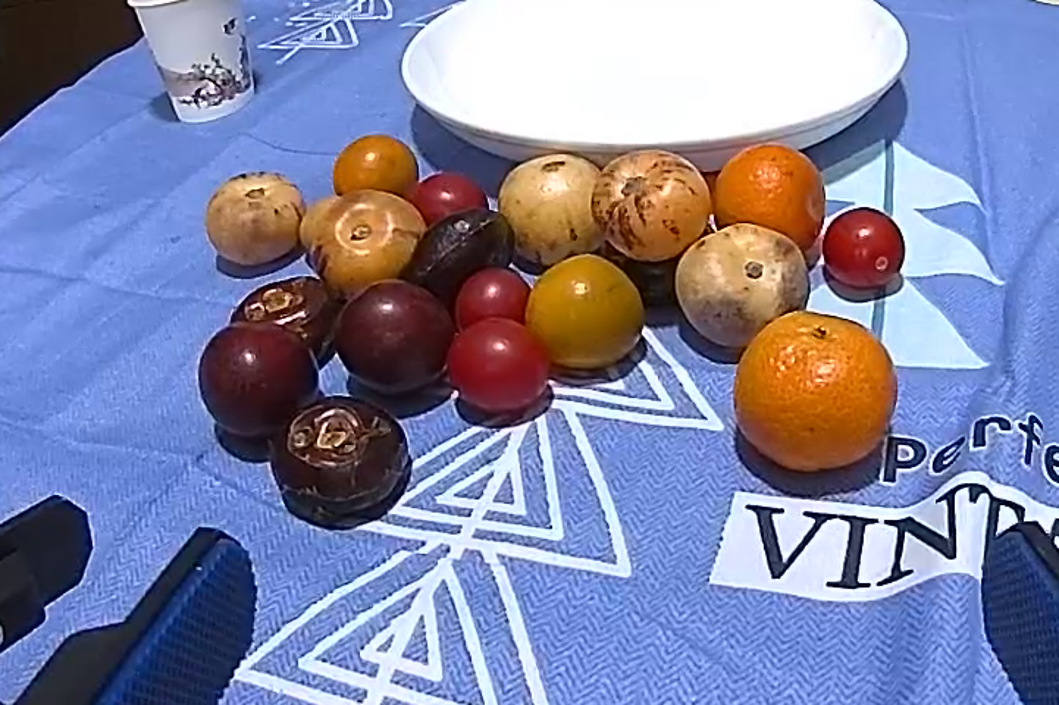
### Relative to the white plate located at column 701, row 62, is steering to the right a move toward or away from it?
toward

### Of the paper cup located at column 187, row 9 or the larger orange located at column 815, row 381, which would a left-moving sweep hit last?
the paper cup

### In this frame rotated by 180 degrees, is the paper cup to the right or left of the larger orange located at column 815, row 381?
right

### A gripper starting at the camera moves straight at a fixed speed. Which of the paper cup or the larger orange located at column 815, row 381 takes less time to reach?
the larger orange

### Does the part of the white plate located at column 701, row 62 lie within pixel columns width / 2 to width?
yes

